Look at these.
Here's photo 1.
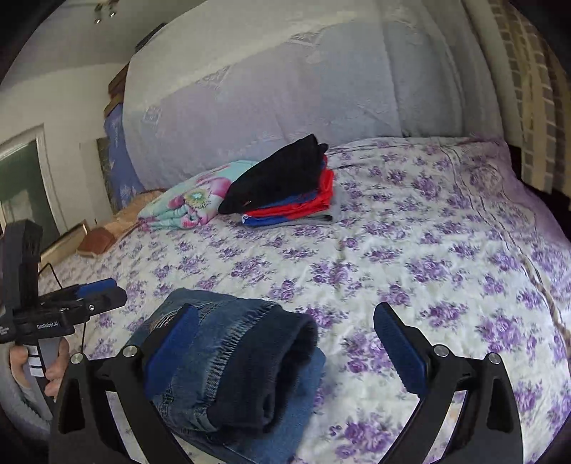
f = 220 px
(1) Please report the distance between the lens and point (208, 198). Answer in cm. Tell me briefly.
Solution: Estimated at 65.6 cm.
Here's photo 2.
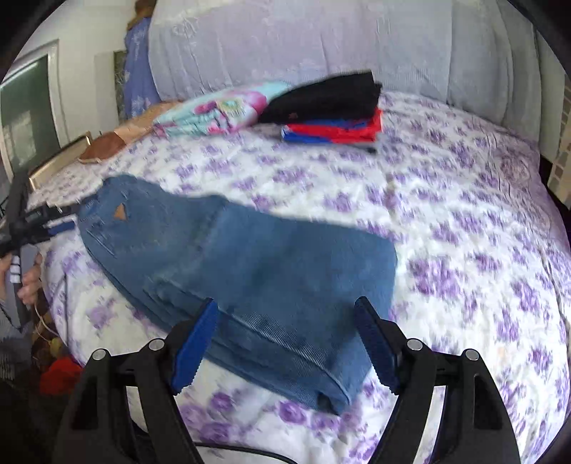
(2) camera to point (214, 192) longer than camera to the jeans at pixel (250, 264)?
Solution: yes
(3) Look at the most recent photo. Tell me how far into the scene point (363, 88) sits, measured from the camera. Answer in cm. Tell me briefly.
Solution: Roughly 35.9 cm.
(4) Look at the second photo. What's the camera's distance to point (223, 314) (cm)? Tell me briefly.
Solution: Roughly 13.8 cm from the viewpoint.
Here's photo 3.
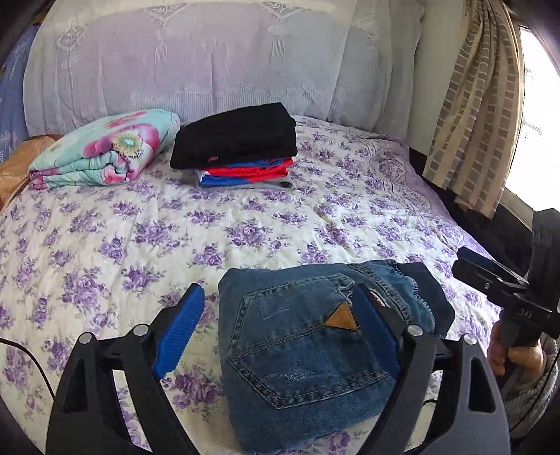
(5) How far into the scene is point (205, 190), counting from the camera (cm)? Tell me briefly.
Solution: Depth: 45.5 cm.
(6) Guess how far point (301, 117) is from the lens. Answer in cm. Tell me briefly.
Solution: Somewhere near 75.3 cm.
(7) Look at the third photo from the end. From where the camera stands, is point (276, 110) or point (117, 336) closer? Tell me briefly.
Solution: Point (117, 336) is the nearer one.
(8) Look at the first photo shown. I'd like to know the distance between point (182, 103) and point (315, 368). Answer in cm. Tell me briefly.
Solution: About 118.9 cm, straight-line.
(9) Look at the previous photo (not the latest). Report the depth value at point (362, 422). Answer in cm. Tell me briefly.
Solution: It's about 10.8 cm away.
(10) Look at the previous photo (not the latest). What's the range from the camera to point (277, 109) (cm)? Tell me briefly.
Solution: Roughly 44.8 cm from the viewpoint.
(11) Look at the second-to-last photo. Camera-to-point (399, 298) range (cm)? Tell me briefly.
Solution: Roughly 18.4 cm from the viewpoint.
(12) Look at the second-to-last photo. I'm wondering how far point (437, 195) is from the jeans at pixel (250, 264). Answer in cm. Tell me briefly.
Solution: Approximately 35.3 cm.
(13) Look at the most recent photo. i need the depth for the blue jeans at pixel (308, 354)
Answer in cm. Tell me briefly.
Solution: Close to 14.7 cm.
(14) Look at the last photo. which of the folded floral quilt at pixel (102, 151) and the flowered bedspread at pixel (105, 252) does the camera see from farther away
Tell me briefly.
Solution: Looks like the folded floral quilt.
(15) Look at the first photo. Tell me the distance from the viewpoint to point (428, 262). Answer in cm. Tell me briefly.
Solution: Looks like 30.2 cm.
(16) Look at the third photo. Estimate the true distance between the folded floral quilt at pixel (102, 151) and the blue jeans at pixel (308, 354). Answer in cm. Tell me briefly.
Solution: That's roughly 55.6 cm.
